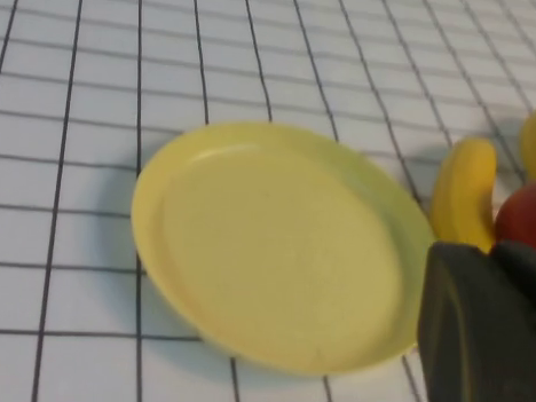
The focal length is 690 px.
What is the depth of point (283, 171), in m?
0.45
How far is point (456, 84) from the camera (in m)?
0.57
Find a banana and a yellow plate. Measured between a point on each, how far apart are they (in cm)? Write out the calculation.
Banana: at (462, 217), depth ≈ 40.9 cm
Yellow plate: at (285, 246), depth ≈ 40.9 cm
Difference in the image plane ≈ 10.5 cm
Depth difference = 40.9 - 40.9 = 0.0 cm
Distance = √(difference in the image plane² + depth difference²) = √(10.5² + 0.0²) = 10.5 cm
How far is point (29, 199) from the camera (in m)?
0.40
